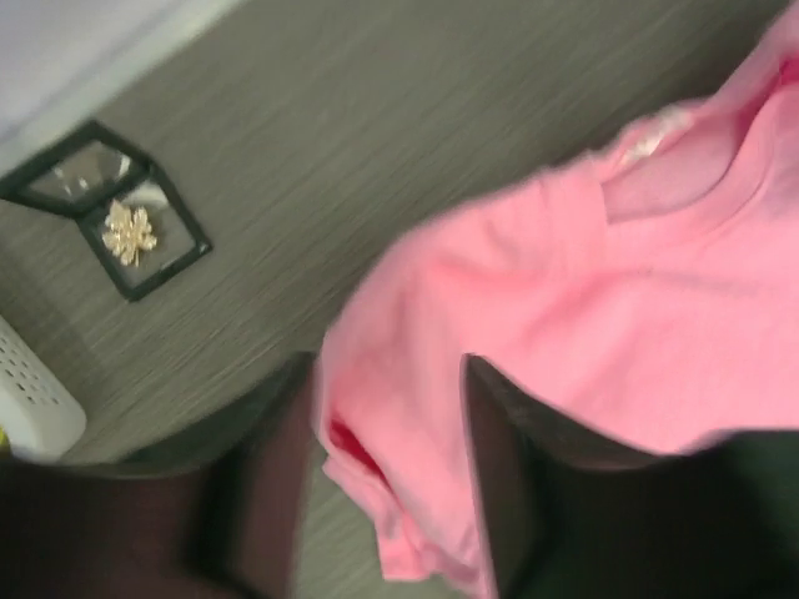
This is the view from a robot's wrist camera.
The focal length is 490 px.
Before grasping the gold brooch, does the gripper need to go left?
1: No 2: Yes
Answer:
2
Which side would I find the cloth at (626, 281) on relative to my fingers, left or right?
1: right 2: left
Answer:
1
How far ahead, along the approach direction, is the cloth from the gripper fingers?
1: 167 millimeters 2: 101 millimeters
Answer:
2
